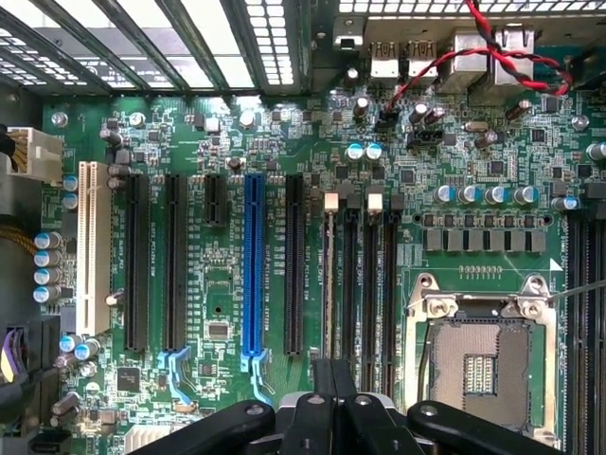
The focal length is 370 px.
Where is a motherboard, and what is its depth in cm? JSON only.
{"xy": [247, 237], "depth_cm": 18.6}
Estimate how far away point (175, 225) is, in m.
0.187
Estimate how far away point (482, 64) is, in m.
0.163
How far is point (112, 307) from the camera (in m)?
0.195
